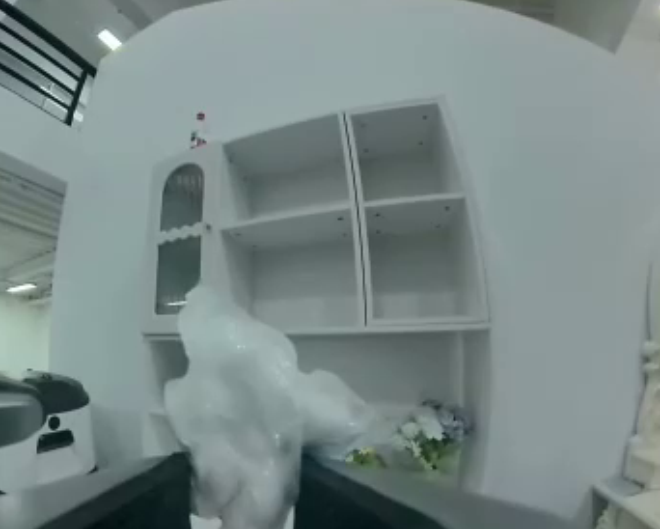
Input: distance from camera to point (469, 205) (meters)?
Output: 0.744 meters
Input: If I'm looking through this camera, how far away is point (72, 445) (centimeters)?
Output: 67.8 centimeters
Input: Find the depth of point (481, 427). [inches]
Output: 25.4 inches
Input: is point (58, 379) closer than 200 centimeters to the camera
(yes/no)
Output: yes
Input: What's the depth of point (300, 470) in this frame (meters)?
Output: 0.088 meters
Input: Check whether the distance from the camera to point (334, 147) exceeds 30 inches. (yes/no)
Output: yes
